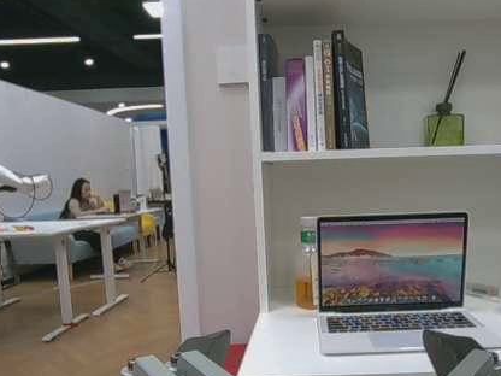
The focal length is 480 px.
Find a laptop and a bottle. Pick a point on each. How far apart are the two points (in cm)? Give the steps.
Laptop: at (392, 271), depth ≈ 94.8 cm
Bottle: at (306, 274), depth ≈ 103.3 cm
Offset in the image plane ≈ 17.1 cm
Depth offset = 103.3 − 94.8 = 8.5 cm
Distance = √(offset in the image plane² + depth offset²) = √(17.1² + 8.5²) = 19.1 cm
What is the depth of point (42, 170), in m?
5.387
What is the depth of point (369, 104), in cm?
120.5
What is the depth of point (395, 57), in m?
1.190
